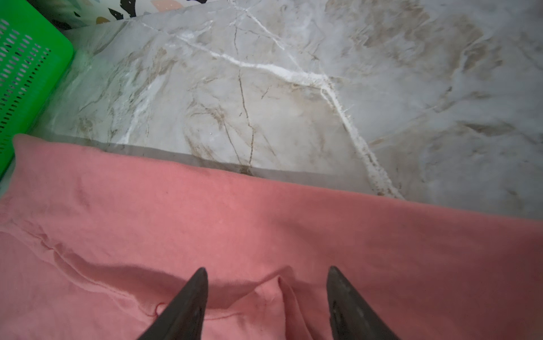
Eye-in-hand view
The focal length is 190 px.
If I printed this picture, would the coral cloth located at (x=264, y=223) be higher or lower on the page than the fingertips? Higher.
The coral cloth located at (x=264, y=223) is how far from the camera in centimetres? 14 cm.
